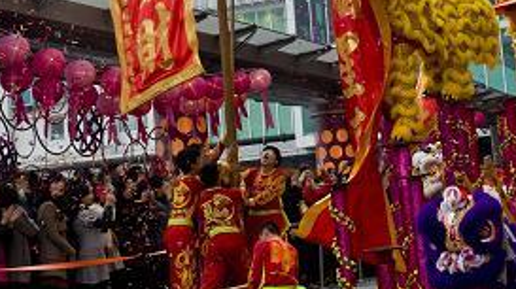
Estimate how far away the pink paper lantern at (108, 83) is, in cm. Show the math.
Opposite edges: (111, 65), (111, 96)
True size ~ 40.6 cm
Size in the image = 96 - 65 = 31 px
Focal length ~ 980 px
Distance = focal length * true size / size in the image = 980 * 40.6 / 31 = 1283.5 cm
